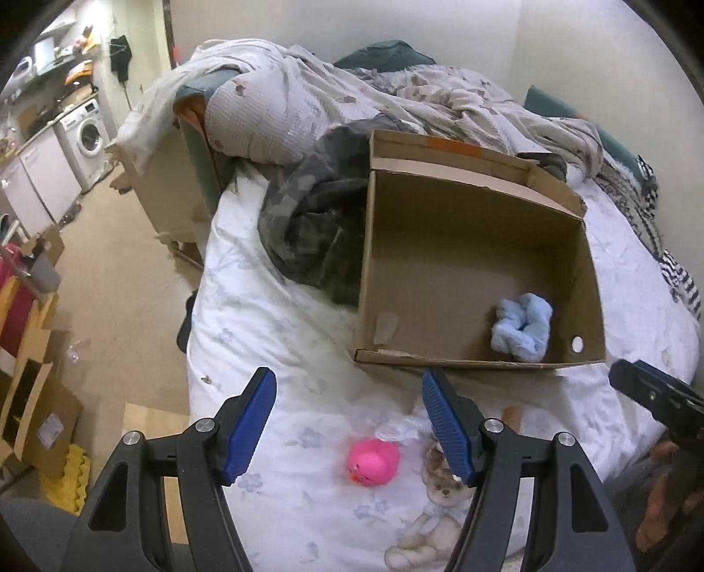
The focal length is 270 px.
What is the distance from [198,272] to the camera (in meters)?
0.939

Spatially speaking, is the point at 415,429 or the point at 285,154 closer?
the point at 415,429

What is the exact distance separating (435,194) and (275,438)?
304 millimetres

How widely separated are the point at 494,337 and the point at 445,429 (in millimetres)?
225

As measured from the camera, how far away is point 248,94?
357 mm

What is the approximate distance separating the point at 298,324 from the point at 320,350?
1.54 inches

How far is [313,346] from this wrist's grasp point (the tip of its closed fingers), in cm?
16.3

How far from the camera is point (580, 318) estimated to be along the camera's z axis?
0.809ft

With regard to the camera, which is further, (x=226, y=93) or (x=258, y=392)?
(x=226, y=93)

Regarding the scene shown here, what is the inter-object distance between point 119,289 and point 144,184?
56.8cm

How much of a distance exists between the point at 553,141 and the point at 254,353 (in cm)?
105.1

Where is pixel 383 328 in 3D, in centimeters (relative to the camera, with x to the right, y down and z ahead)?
(3.7, 3.2, 29.6)

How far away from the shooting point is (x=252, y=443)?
0.265 feet

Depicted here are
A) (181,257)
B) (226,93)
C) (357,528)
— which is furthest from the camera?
(181,257)

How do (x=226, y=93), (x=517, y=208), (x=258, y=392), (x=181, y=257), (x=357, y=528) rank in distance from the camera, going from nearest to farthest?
1. (x=258, y=392)
2. (x=357, y=528)
3. (x=517, y=208)
4. (x=226, y=93)
5. (x=181, y=257)

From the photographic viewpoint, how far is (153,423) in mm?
495

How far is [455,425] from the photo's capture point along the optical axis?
7.6 centimetres

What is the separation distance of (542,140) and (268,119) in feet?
2.837

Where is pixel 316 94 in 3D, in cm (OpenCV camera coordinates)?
(-7.3, -45.3, 47.3)

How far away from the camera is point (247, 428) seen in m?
0.080

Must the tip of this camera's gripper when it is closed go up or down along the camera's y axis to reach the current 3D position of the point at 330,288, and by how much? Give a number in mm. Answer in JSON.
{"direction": "up", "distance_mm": 47}

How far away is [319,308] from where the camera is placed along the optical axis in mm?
317

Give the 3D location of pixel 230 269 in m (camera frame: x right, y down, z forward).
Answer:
(-0.166, -0.042, 0.352)

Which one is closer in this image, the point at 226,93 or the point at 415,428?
the point at 415,428

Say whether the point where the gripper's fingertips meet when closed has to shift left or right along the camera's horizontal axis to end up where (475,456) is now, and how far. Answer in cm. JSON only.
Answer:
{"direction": "right", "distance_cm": 3.7}

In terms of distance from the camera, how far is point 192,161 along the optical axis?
443mm

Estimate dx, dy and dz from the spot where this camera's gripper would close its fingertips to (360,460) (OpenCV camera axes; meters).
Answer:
(0.010, 0.100, 0.068)
